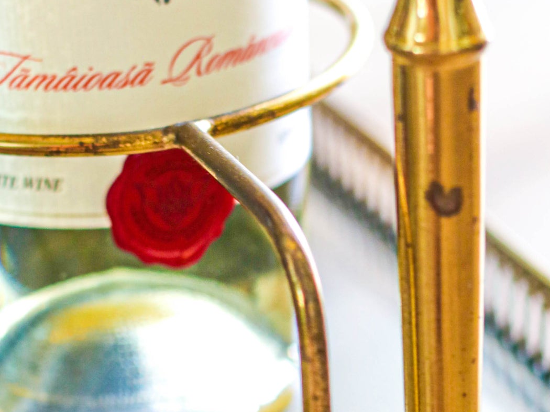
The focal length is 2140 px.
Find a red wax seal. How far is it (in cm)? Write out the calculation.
Location: (167, 208)
Endpoints: (110, 186), (222, 229)
Span in pixels = sqrt((222 - 110)**2 + (229 - 186)**2) = 120 px
True span ~ 2.9 cm
Distance = focal length * true span / span in pixels = 2140 * 2.9 / 120 = 51.7 cm
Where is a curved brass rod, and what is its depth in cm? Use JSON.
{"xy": [309, 376], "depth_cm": 43.6}
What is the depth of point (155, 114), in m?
0.493
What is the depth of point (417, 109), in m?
0.408
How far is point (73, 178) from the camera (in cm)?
51.1
